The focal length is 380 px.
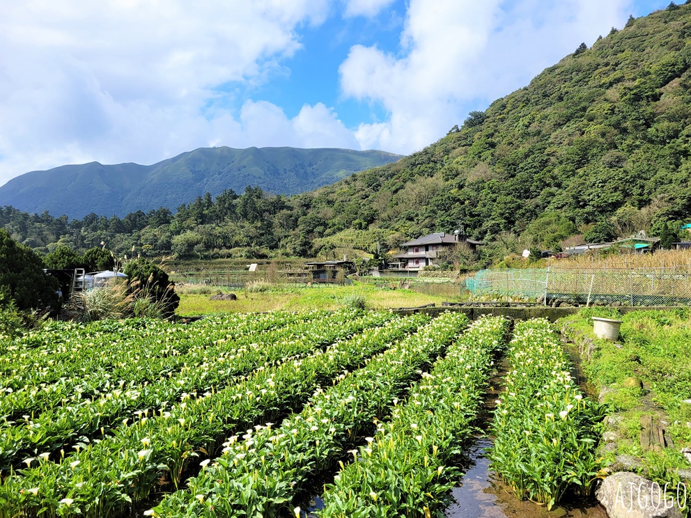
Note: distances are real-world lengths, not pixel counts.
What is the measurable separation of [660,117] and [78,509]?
2947 inches

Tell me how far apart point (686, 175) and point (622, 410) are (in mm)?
49611

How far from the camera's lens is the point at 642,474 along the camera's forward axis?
3.31 meters

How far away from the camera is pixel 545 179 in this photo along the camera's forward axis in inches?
2252

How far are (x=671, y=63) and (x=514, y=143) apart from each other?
26.3 meters

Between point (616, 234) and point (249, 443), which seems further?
point (616, 234)

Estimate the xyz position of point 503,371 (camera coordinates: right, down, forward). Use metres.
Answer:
(3.35, 2.39, 8.03)

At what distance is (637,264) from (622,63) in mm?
83678

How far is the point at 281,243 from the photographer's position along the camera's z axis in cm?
7162

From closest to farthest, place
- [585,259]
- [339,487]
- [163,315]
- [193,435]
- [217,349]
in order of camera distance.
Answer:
1. [339,487]
2. [193,435]
3. [217,349]
4. [163,315]
5. [585,259]

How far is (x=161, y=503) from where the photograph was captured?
2829 mm

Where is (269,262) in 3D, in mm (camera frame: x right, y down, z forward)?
(-10972, 457, 54781)

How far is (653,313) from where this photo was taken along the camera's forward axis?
1078 centimetres

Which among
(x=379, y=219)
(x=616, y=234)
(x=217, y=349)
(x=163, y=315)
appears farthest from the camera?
(x=379, y=219)

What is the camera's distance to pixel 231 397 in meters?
4.89

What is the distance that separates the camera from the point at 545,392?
499 centimetres

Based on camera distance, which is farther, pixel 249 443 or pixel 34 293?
pixel 34 293

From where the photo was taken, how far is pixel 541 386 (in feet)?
17.8

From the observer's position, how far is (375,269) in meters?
52.7

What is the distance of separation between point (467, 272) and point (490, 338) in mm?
30499

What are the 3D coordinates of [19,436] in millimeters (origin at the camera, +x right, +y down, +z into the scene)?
(-3232, 1763, 3741)

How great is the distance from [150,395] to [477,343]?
6573 mm

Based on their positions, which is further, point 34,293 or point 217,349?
point 34,293
